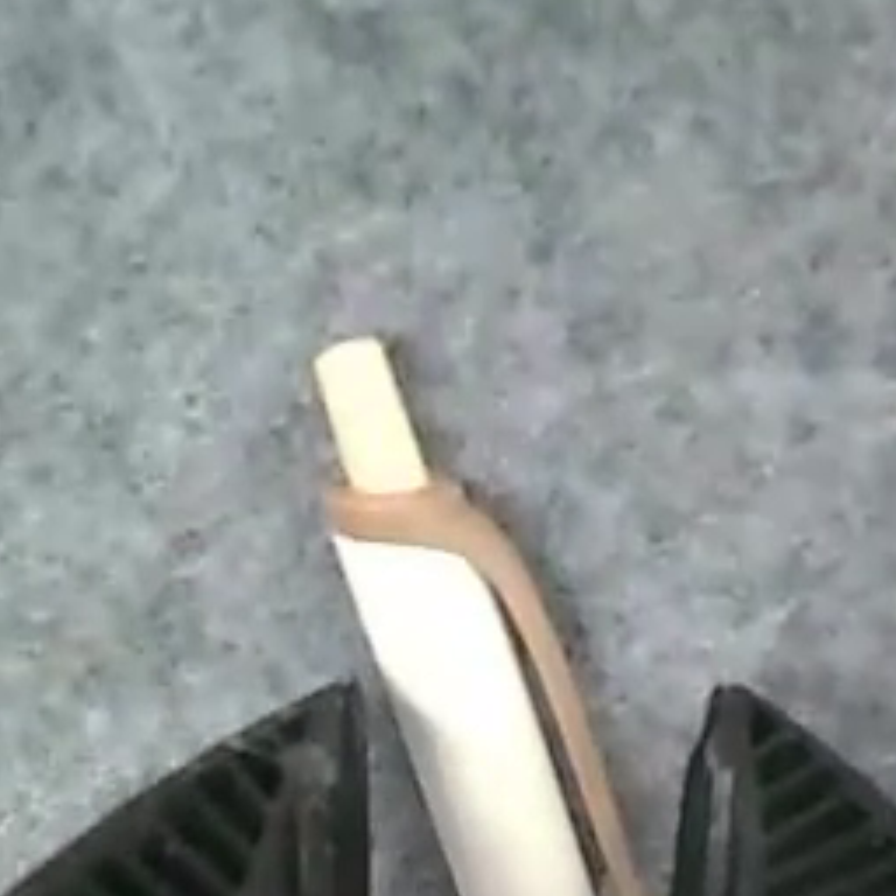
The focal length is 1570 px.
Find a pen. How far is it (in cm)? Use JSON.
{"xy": [432, 593], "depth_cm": 12.8}
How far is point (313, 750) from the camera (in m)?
0.117
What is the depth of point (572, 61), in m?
0.117
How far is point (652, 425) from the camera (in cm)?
12.6
